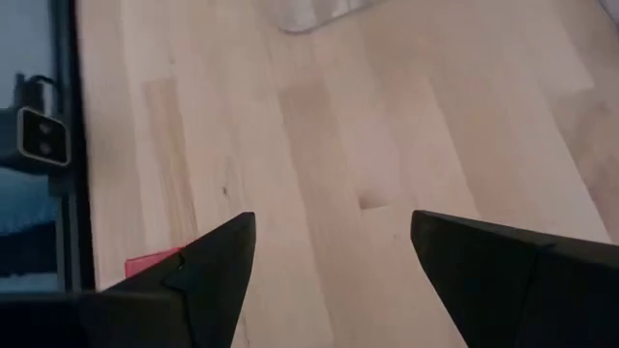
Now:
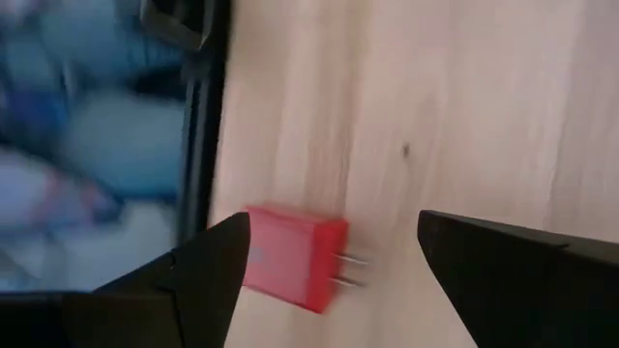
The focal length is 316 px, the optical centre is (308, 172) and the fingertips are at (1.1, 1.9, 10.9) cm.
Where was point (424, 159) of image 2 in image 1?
[235, 191]
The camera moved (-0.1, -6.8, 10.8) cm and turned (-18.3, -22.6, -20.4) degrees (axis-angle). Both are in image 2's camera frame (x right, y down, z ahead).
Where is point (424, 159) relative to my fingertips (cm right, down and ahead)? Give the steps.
Match in image 1: (235, 191)
Lens distortion: small
Without the rotation = (235, 191) rotated by (18.3, 22.6, 20.4) degrees = (376, 84)
Parallax in y = 84 - 159 = -75 px
Pixels from centre = 84 - 172 = -88 px
Depth = (focal length * move down - pixels from centre * move ahead) / parallax = (316 * (-6.8) - (-88) * 10.8) / (-75) = (-2148.8 - (-950.4)) / (-75) = -1198.4 / (-75) = 16.0 cm
Right of the camera = (x - centre x) * depth / focal length = (424 - 308) * 16.0 / 316 = 5.9 cm
Down from the camera = (y - centre y) * depth / focal length = (159 - 172) * 16.0 / 316 = -0.7 cm
Offset = (right, down, depth) - fingertips = (5.9, -0.7, 16.0) - (1.1, 1.9, 10.9) = (4.8, -2.6, 5.1) cm
Between the fingers? no
